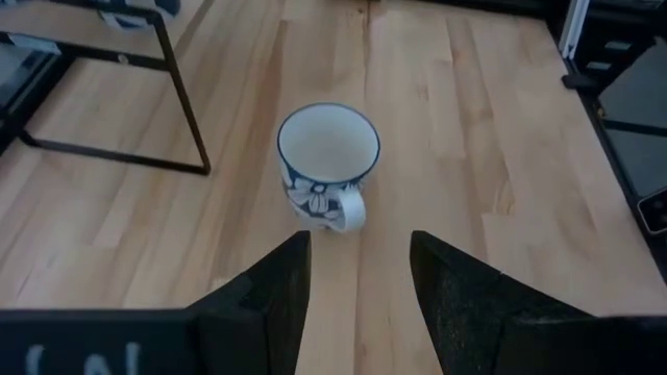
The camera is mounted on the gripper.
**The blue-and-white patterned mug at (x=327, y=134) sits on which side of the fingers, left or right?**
Left, judging by the image.

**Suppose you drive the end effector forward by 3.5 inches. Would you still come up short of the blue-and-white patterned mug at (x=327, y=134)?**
Yes.

